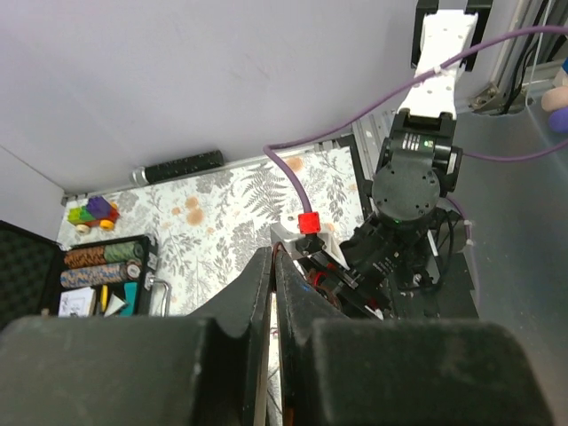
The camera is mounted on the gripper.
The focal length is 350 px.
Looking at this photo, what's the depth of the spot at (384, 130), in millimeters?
732mm
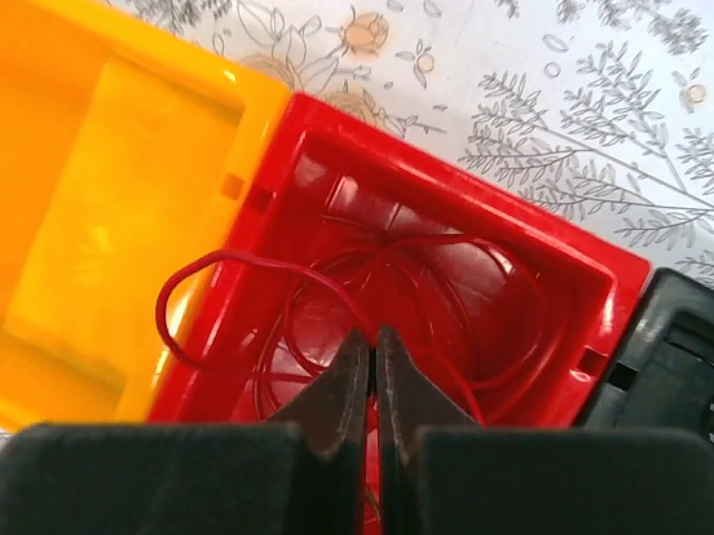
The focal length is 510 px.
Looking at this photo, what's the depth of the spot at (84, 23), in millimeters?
160mm
